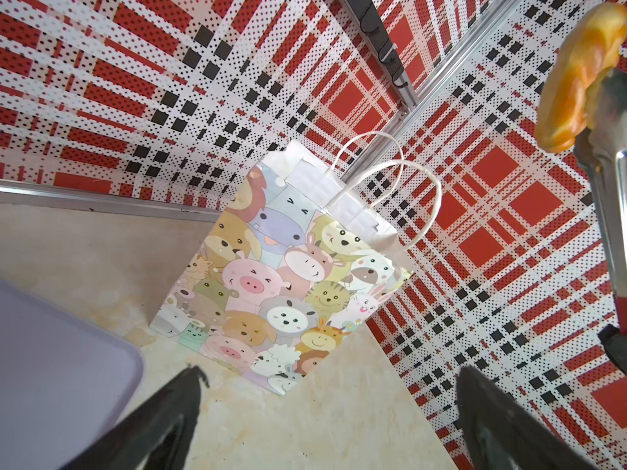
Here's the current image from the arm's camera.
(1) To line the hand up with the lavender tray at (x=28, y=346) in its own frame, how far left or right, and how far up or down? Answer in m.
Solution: left: 0.284 m / down: 0.115 m
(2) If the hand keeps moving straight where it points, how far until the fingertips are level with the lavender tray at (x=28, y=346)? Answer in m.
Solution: 0.121 m
